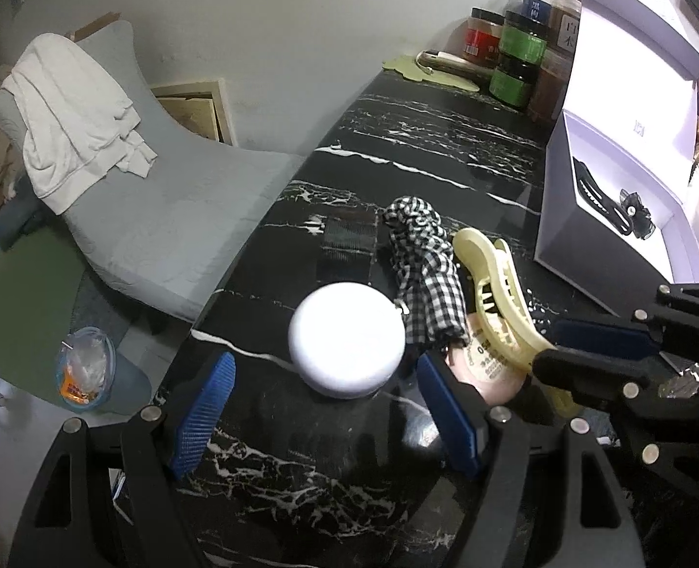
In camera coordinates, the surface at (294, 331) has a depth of 4.7 inches.
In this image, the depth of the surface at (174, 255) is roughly 20.2 inches.
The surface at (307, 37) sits 18.5 inches from the camera.
